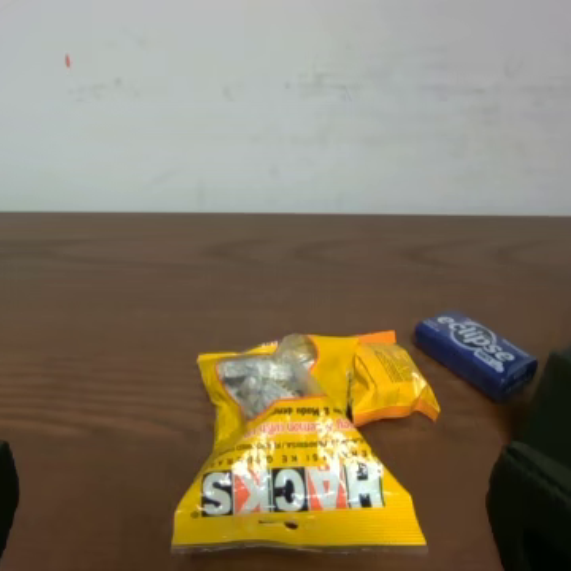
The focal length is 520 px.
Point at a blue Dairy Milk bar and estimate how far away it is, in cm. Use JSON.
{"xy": [457, 341], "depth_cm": 35.9}
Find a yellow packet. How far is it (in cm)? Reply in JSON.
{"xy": [295, 489], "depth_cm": 24.4}
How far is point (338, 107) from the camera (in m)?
0.55
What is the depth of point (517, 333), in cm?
40.9
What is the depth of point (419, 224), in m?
0.58
